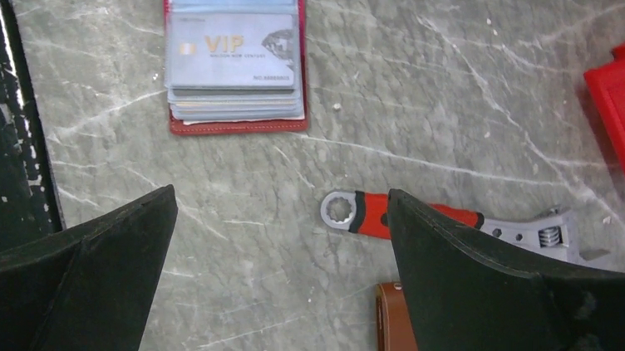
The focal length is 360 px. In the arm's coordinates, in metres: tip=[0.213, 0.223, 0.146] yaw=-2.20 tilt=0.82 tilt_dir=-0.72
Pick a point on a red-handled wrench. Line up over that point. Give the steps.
Red-handled wrench: pixel (371, 215)
Going straight down, the gripper lands at: (271, 165)
Error right in the picture ≈ 0.078 m
Error up in the picture ≈ -0.039 m
Picture right, in the arm's axes = (cos(yaw), sin(yaw)) = (cos(-2.20), sin(-2.20)) = (-0.589, -0.808)
Picture up, in the arm's axes = (-sin(yaw), cos(yaw)) = (0.808, -0.589)
Move = error right × picture right + error up × picture up = 0.078 × (-0.589, -0.808) + (-0.039) × (0.808, -0.589) = (-0.077, -0.040) m
New position = tip + move = (0.213, 0.223) + (-0.077, -0.040) = (0.136, 0.183) m
Distance to move = √((-0.077)² + (-0.040)²) = 0.087 m
Lined up to begin with (within 0.02 m)? 0.087 ≥ 0.02, so no
